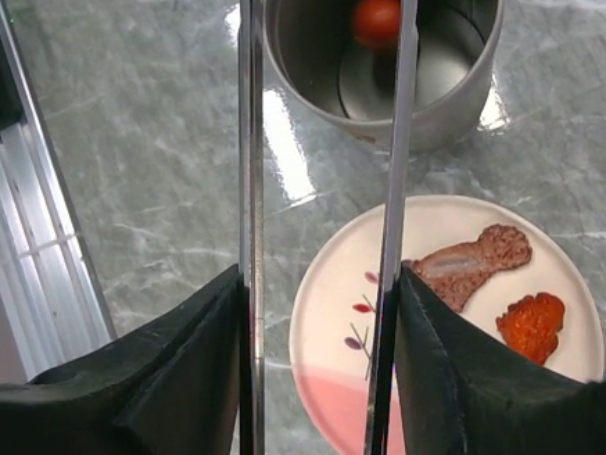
<question>Along the gripper's pointing direction, how far is the fingertip plane from the plate at pixel x=333, y=315?</question>
<answer>0.111 metres</answer>
